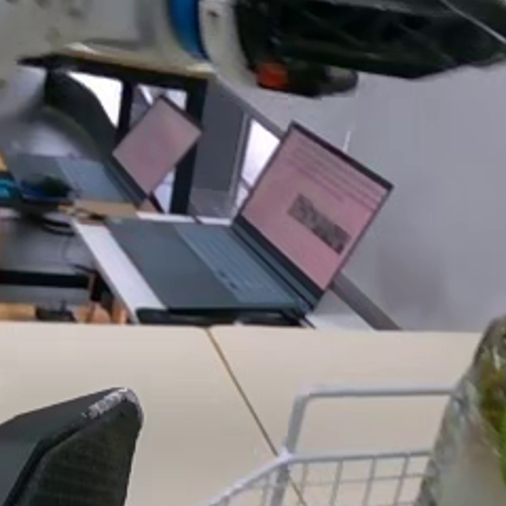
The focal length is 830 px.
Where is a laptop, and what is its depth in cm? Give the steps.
Location: (274, 261)
Edge pixels: (160, 295), (378, 177)
Size in the image = √((378 - 160)² + (295 - 177)²) = 248 px
Actual size ≈ 33.8 cm
Depth = focal length · actual size / size in the image = 830 · 33.8 / 248 = 113.1 cm
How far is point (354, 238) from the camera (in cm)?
112.9
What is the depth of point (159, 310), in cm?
102.8
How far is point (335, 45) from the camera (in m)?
0.29
